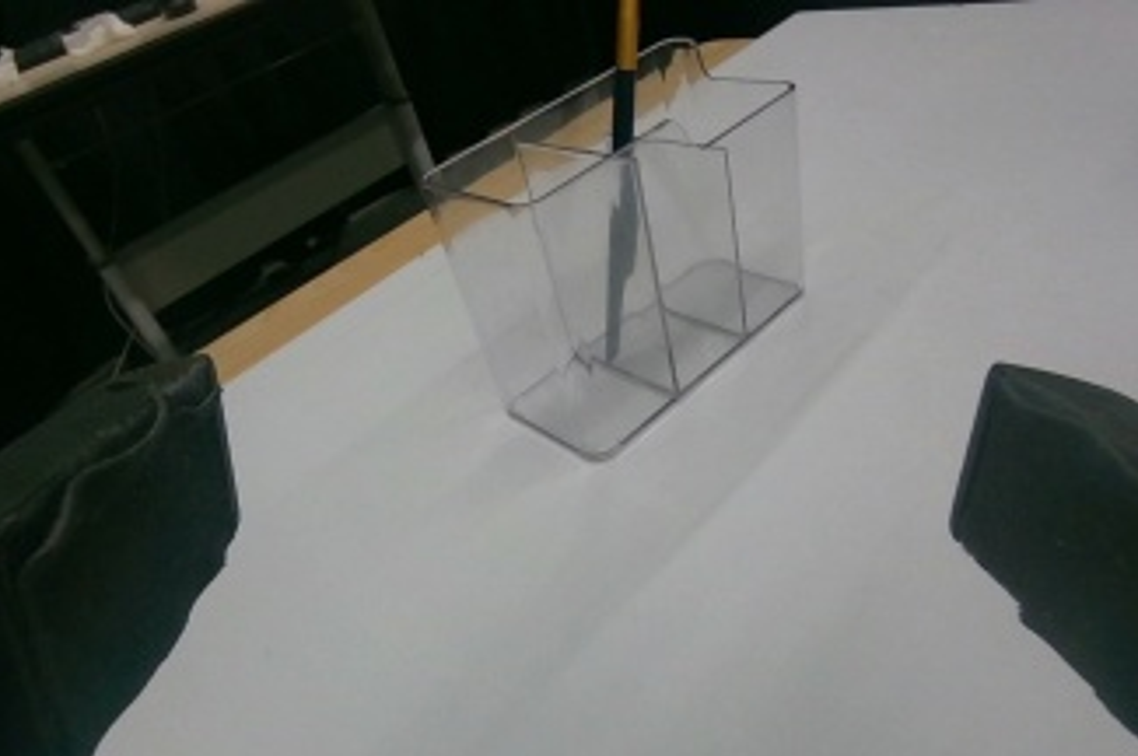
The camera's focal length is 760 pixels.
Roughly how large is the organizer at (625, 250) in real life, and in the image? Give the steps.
True size ≈ 13.2 cm
Edges: (481, 334), (796, 159)
Size in the image = sqrt((796 - 481)^2 + (334 - 159)^2) = 360 px
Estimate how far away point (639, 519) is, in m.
0.248
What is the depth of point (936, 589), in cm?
20.2
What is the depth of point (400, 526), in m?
0.276
